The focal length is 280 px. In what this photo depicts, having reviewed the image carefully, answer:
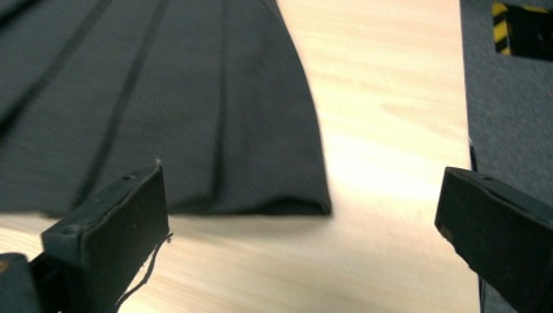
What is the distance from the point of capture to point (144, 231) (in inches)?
2.99

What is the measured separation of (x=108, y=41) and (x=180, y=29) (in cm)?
6.2

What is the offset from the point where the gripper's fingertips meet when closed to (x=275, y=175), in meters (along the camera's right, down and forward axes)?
(-0.009, 0.006, 0.067)

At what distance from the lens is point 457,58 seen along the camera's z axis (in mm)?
224

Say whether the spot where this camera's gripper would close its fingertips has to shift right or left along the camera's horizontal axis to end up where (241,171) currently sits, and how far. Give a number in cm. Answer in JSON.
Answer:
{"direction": "left", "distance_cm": 3.1}

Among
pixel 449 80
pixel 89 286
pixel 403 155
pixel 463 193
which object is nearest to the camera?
pixel 89 286

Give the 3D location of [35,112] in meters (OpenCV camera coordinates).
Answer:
(-0.177, -0.032, 0.207)

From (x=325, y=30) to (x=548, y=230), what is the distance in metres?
0.223

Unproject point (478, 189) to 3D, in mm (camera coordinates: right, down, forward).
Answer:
(54, 9, 76)

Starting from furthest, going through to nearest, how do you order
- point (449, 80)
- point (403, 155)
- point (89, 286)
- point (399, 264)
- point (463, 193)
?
point (449, 80)
point (403, 155)
point (399, 264)
point (463, 193)
point (89, 286)

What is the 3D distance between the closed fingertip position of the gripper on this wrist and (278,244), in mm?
63

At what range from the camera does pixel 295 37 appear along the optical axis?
241mm

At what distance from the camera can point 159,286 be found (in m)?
0.150

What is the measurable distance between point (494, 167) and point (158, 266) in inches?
38.32

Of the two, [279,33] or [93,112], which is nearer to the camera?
[93,112]

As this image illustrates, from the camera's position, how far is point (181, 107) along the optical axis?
0.208m

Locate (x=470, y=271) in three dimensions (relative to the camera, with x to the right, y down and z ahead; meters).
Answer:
(0.102, 0.061, 0.148)

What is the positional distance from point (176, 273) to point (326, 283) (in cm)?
8.0

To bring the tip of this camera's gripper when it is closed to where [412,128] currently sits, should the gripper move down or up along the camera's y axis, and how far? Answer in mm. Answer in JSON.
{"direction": "up", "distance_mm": 26}

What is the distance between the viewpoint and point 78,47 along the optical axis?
24.2 centimetres

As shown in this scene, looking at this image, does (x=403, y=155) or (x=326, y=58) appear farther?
(x=326, y=58)

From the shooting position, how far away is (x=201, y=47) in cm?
23.8

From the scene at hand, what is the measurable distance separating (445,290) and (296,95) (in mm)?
149

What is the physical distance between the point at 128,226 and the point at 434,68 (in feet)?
0.773

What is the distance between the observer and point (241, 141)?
0.192m

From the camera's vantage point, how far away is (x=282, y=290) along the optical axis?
0.481 feet

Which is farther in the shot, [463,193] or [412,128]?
[412,128]
